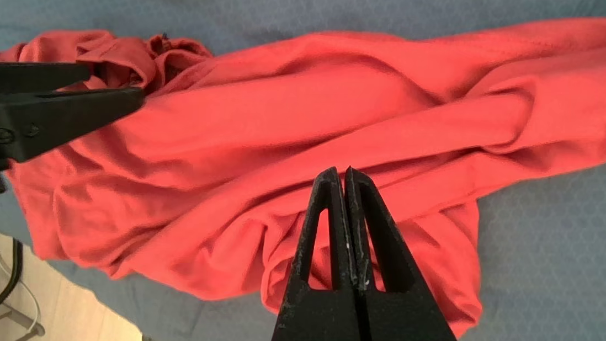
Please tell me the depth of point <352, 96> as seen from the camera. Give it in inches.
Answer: 8.2 inches
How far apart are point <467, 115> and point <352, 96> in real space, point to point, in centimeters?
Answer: 6.4 centimeters
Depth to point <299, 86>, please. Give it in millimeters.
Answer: 212 millimeters
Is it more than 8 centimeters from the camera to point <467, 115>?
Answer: Yes
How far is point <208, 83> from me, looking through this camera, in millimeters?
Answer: 238 millimeters
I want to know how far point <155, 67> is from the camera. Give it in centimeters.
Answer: 24.8 centimeters
